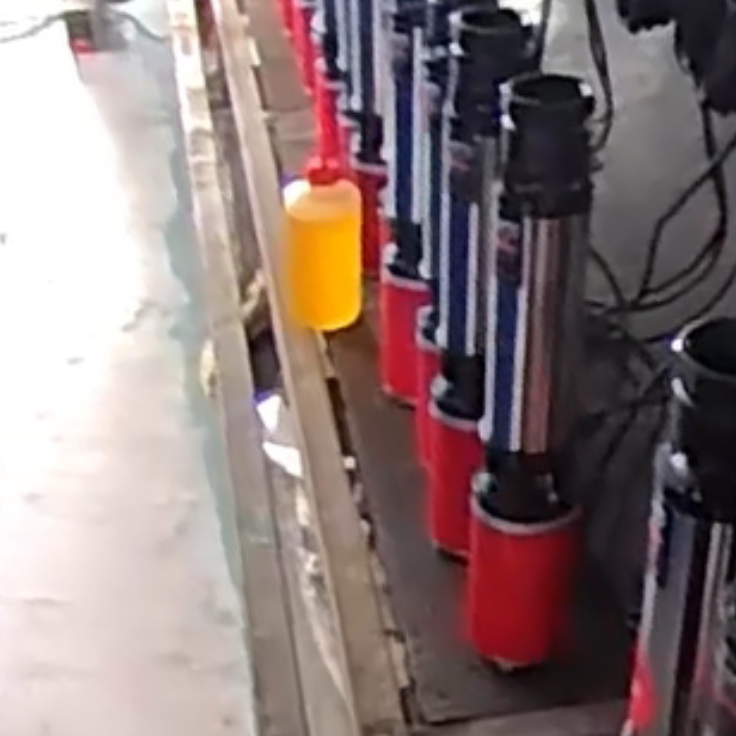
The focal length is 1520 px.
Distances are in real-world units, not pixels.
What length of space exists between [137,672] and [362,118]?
3.462 feet

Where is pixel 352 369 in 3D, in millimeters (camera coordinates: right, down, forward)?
(-14, 1, 1449)

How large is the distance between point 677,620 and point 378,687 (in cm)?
45.2

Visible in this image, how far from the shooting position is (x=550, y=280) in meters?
0.96

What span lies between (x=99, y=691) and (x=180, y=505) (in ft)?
1.30

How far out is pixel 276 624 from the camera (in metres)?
1.20

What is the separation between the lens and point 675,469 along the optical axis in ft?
2.26

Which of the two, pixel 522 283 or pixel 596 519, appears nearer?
pixel 522 283

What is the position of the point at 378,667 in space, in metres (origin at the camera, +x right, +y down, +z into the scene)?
(0.008, 0.228, 1.152)

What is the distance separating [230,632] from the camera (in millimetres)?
2256

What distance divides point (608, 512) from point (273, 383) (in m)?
1.11

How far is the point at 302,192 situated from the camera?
1501 mm

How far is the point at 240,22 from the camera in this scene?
2429 mm

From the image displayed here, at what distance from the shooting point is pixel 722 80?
3.678ft

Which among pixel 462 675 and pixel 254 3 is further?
pixel 254 3

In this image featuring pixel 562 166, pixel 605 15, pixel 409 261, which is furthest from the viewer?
pixel 605 15

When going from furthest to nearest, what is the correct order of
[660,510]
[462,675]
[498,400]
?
[462,675], [498,400], [660,510]

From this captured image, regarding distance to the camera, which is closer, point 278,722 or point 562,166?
point 562,166

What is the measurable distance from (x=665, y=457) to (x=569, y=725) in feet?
1.42

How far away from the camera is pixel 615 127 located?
182.7 centimetres

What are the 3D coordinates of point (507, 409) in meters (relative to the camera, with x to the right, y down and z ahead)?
(0.095, 0.028, 1.027)

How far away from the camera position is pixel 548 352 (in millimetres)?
979

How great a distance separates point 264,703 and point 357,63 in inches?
27.54
